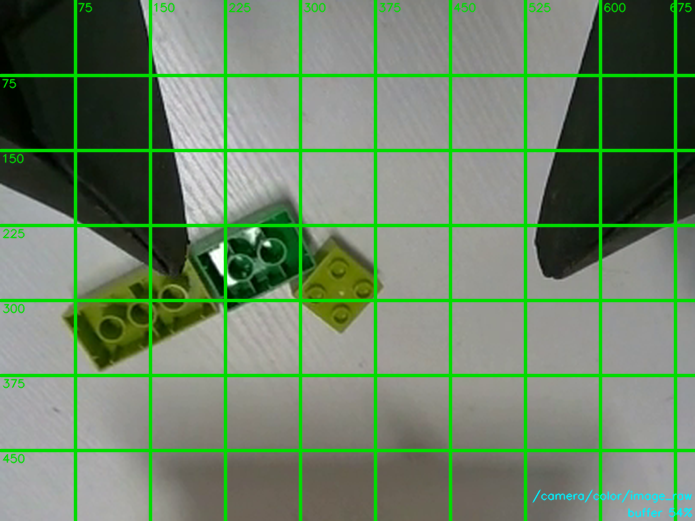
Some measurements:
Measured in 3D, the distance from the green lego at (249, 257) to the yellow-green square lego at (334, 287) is 4.3 cm.
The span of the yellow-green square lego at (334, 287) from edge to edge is 3.2 cm.
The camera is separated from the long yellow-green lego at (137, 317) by 31.2 cm.
